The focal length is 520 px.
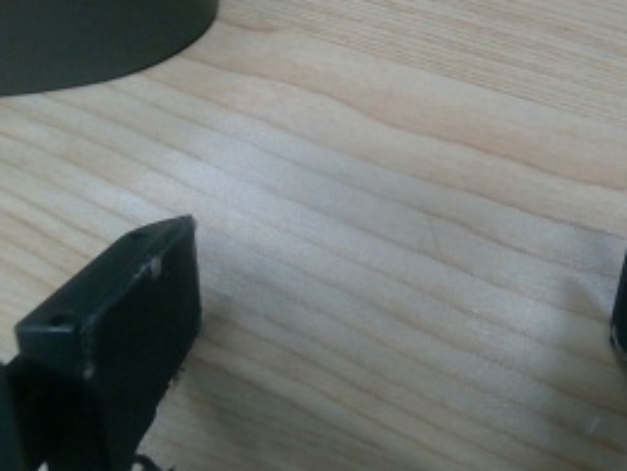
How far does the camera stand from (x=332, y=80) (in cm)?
17.2

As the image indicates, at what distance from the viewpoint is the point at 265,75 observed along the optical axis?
0.176 m

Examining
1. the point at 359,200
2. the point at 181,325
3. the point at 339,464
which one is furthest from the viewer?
the point at 359,200

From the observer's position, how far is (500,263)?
0.140 meters

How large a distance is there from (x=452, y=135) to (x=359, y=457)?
0.315ft

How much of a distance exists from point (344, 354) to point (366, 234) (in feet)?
0.113

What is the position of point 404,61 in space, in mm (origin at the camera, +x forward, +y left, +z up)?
(172, -31, 59)

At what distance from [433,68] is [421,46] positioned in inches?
0.40

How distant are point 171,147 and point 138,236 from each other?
0.266 feet

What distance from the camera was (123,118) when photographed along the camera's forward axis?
6.88 inches

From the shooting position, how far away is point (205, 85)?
0.177 metres

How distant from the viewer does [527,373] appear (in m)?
0.128

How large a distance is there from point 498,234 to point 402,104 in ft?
0.173

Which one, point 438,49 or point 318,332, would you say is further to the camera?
point 438,49

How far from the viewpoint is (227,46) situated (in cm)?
18.3

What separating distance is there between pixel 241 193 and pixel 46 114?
0.076m

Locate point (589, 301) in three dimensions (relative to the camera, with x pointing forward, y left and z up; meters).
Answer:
(0.133, -0.073, -0.018)

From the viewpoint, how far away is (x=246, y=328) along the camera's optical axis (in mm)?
141

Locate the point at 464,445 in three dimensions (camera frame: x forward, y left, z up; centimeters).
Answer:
(12.3, -3.6, -5.0)

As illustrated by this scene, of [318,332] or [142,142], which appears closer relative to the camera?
[318,332]

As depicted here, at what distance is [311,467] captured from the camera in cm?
12.6

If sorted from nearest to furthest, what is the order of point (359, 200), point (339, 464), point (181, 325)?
point (181, 325)
point (339, 464)
point (359, 200)

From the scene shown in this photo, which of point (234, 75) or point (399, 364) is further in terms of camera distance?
point (234, 75)
